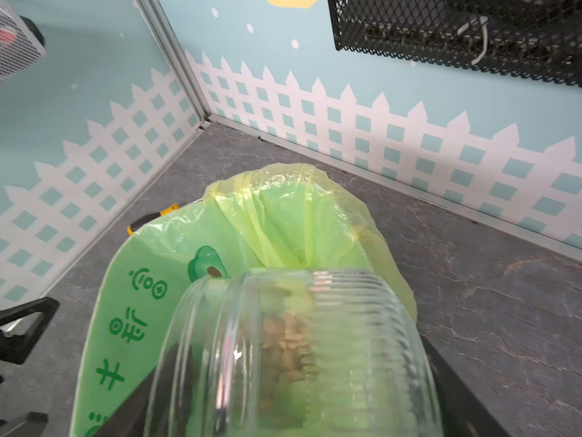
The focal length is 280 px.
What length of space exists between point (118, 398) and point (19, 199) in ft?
1.781

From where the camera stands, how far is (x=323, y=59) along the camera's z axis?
46.9cm

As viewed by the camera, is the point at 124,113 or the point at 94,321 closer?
the point at 94,321

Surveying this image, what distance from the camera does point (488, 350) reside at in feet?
1.252

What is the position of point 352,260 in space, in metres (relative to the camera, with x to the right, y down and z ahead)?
(0.048, 0.030, 0.221)

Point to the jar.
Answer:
[288,341]

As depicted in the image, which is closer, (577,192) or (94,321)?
(94,321)

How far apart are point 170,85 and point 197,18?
7.61 inches

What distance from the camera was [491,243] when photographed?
0.451m

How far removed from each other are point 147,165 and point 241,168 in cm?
28.2

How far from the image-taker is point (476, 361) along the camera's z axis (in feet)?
1.243

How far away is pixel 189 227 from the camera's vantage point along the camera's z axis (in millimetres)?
257

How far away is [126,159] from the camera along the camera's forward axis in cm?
68.5

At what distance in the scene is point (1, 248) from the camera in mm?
549

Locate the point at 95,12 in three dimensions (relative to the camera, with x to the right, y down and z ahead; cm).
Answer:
(-37.5, -36.7, 52.4)

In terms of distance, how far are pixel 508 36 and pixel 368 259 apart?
161mm

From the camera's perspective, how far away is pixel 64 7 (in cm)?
48.6

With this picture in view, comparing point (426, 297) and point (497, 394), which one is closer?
point (497, 394)
